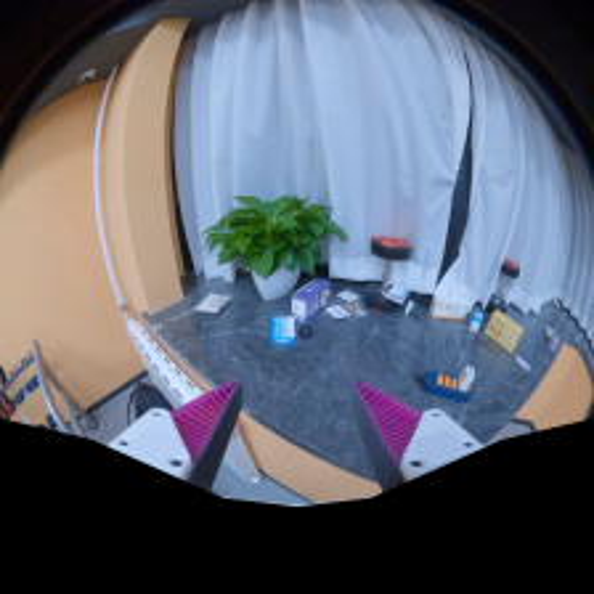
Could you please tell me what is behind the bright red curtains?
The curtains are white or pale grey, not red.

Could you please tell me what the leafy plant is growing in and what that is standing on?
The plant is in a white pot on the dark grey surface.

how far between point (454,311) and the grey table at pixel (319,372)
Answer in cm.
63.2

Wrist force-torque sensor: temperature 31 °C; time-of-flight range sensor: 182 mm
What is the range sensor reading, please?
182 mm

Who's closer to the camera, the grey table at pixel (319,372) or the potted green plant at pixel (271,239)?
grey table

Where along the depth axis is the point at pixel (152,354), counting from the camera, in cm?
79.7

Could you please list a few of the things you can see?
Plant, curtains, boxes, dark surface, gripper fingers.

